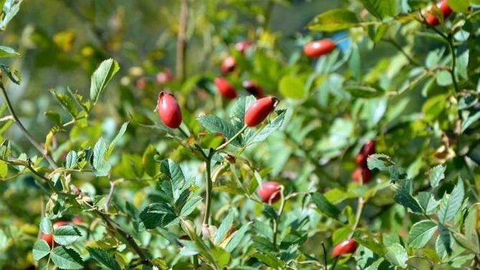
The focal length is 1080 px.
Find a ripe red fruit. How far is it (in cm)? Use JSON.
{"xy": [169, 110], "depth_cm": 52.9}
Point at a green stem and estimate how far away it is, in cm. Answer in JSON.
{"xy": [208, 187], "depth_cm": 50.7}
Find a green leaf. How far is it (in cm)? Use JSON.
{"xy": [334, 20], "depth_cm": 64.7}
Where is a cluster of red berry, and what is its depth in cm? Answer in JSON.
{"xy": [362, 162], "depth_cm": 71.9}
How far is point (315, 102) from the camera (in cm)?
85.9
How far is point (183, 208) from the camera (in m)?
0.506
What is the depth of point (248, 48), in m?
0.978
